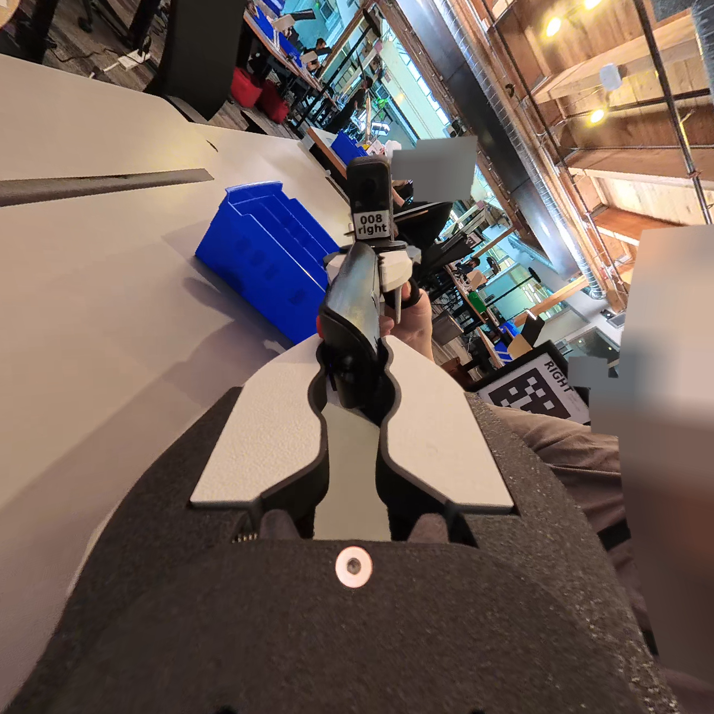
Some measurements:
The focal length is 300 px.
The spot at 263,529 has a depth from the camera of 57 millimetres.
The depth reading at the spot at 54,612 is 155 millimetres.
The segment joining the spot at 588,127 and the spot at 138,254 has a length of 6396 millimetres.
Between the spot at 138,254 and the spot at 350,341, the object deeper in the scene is the spot at 138,254.
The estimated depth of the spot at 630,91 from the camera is 3453 millimetres.
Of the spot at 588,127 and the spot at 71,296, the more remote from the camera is the spot at 588,127.
